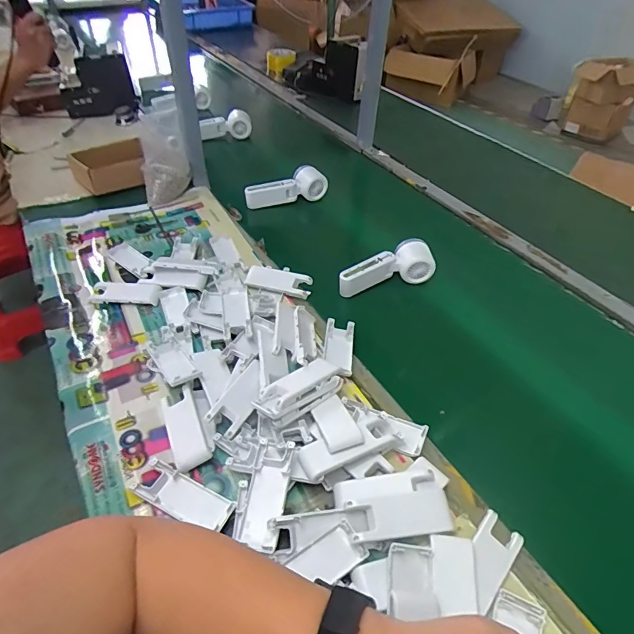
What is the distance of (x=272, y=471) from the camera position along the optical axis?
454mm

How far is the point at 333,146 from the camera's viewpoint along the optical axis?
1.45 m

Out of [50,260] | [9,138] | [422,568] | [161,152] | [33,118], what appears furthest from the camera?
[33,118]

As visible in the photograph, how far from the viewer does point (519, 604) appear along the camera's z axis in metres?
0.38

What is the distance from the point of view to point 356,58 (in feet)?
4.07

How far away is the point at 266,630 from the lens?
276mm

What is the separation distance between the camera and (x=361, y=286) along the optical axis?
0.71 m

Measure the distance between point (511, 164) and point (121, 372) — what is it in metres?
1.01

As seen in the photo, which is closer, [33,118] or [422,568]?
[422,568]

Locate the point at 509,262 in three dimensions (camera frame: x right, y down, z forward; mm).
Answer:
(344, -98, 789)

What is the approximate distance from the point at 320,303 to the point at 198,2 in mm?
2136

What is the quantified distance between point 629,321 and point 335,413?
1.681ft

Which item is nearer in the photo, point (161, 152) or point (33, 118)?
point (161, 152)

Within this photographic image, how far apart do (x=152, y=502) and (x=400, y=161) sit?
93.1 cm

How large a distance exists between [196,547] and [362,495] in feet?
0.59

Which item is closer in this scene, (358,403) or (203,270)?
(358,403)

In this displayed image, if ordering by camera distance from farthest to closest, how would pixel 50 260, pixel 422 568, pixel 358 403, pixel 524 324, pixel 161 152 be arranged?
pixel 161 152 > pixel 50 260 > pixel 524 324 > pixel 358 403 > pixel 422 568

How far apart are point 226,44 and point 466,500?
2150mm

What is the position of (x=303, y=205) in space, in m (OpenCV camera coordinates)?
(-0.029, -0.243, 0.959)

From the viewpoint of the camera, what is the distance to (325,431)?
1.574 feet

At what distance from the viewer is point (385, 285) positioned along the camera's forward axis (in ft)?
2.40

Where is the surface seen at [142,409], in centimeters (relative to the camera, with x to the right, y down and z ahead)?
(-20.8, 11.1, 52.7)

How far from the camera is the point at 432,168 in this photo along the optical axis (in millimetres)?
1075
